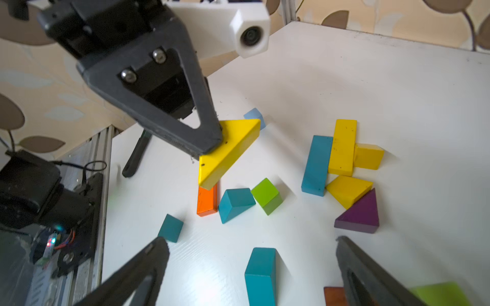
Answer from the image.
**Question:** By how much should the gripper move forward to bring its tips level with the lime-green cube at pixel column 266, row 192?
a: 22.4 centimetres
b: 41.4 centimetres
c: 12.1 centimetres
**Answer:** c: 12.1 centimetres

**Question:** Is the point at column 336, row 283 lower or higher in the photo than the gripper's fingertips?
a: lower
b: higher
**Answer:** a: lower

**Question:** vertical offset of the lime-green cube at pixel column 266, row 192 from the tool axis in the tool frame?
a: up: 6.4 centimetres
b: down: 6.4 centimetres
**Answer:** b: down: 6.4 centimetres

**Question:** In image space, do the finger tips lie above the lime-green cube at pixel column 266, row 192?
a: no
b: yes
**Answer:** a: no

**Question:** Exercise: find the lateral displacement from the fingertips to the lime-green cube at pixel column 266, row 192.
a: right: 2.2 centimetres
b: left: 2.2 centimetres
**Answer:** a: right: 2.2 centimetres

